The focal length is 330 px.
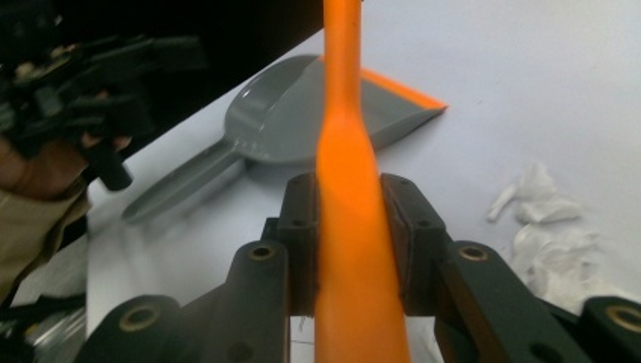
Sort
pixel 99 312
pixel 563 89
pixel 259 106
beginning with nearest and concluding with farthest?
pixel 563 89 → pixel 99 312 → pixel 259 106

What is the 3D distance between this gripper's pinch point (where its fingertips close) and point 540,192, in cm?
13.9

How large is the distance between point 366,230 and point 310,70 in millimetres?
309

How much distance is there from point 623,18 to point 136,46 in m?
0.367

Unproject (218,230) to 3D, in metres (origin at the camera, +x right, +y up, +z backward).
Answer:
(-0.081, -0.040, -0.263)

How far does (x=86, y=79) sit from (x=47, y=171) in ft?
0.260

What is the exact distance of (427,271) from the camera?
0.247ft

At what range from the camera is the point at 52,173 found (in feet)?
0.825

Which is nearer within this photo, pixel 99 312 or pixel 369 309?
pixel 369 309

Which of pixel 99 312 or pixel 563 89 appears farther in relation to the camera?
pixel 99 312

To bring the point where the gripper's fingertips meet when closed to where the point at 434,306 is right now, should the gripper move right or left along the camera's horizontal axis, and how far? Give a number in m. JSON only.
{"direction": "right", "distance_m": 0.018}

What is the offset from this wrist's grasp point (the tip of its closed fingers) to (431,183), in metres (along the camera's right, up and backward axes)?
(0.065, 0.005, -0.106)

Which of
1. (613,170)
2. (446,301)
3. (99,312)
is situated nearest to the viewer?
(446,301)

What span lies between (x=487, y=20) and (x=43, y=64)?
0.369 metres

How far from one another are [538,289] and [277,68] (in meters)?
0.306

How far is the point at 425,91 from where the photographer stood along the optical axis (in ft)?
0.917

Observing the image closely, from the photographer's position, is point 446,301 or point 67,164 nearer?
point 446,301

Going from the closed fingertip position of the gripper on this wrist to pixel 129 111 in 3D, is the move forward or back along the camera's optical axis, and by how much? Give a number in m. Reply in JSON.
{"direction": "forward", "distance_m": 0.062}

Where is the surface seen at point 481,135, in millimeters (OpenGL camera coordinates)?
(113, 32, -228)

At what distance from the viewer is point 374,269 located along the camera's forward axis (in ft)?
0.262

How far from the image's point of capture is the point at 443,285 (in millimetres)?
71

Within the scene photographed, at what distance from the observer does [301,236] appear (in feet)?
0.249

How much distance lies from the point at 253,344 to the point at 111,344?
2.3cm

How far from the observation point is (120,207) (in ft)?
1.098

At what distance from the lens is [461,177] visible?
212 mm

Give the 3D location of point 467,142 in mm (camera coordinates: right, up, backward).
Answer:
(103, 26, -229)

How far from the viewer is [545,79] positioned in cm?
23.9
